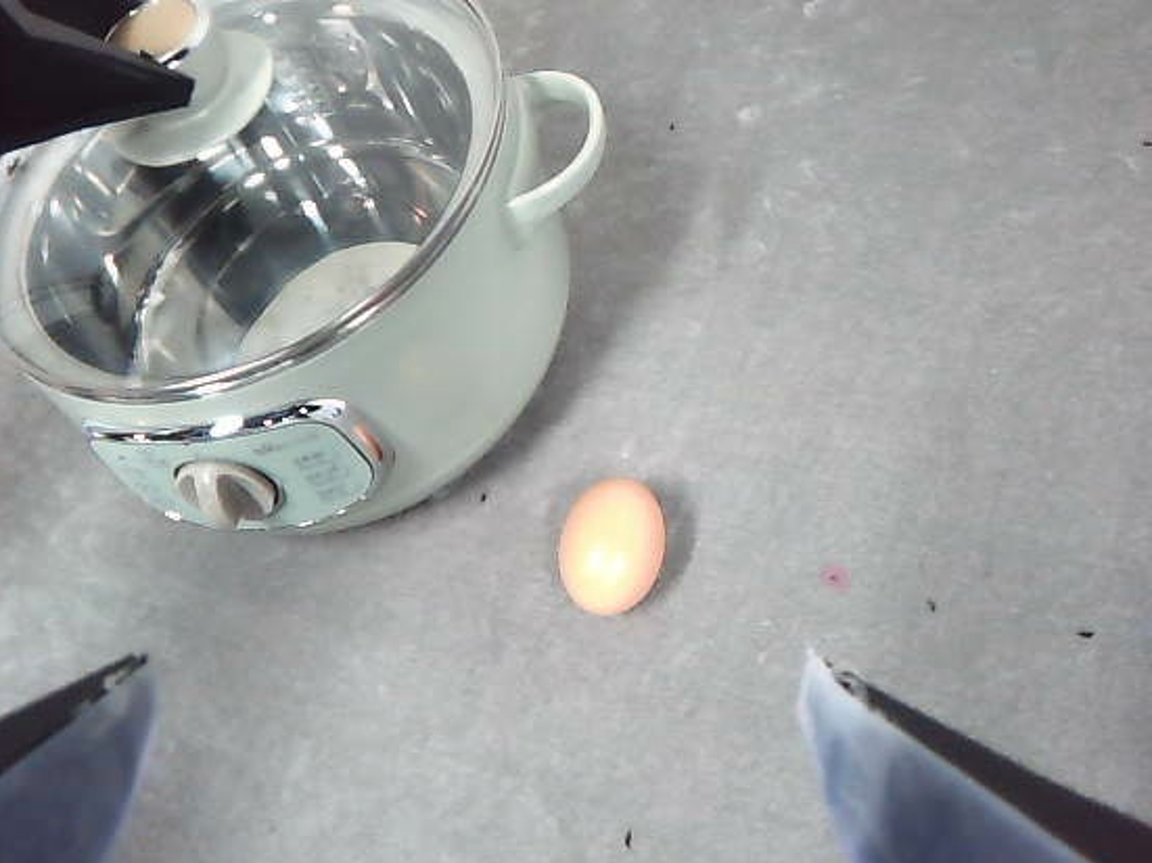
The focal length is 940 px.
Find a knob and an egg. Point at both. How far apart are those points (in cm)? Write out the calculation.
Knob: pixel (235, 496), depth ≈ 37.0 cm
Egg: pixel (611, 548), depth ≈ 37.4 cm
Offset in the image plane ≈ 15.0 cm
Depth offset = 37.4 - 37.0 = 0.4 cm
Distance = √(offset in the image plane² + depth offset²) = √(15.0² + 0.4²) = 15.0 cm
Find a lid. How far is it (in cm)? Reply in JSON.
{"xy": [170, 255], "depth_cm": 46.4}
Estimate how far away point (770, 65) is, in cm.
51.3
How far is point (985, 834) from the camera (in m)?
0.095
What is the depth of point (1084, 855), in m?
0.084
